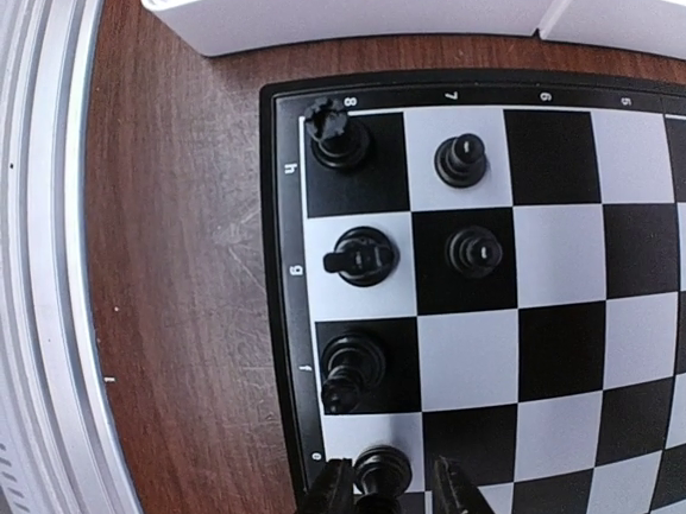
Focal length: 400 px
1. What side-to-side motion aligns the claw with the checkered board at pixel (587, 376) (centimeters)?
right by 6.6 cm
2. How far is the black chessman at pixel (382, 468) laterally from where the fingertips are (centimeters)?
left by 0.3 cm
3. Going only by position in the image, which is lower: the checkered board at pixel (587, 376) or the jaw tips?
the jaw tips
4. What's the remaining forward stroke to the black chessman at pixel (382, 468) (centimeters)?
1.2 cm
